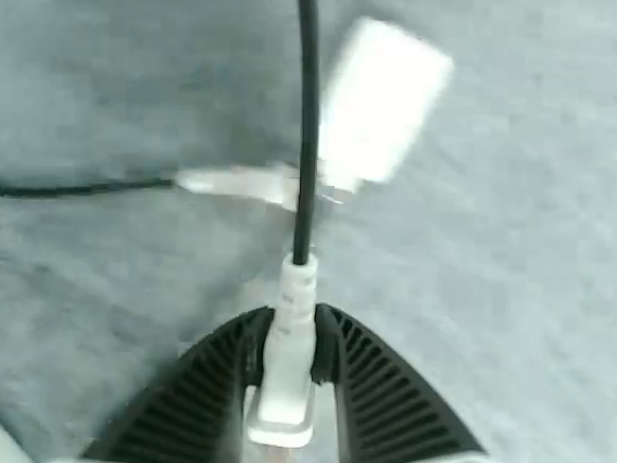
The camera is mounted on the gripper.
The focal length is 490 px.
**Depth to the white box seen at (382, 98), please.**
The distance between the lens and the white box seen at (382, 98) is 0.169 meters.

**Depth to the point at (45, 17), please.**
The distance between the lens and the point at (45, 17) is 0.177 meters.

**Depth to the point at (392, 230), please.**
The distance between the lens and the point at (392, 230) is 0.194 meters.

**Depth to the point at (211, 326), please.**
The distance between the lens and the point at (211, 326) is 0.194 meters.

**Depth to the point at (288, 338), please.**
The distance between the lens and the point at (288, 338) is 0.112 meters.

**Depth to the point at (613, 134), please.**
The distance between the lens and the point at (613, 134) is 0.193 meters.

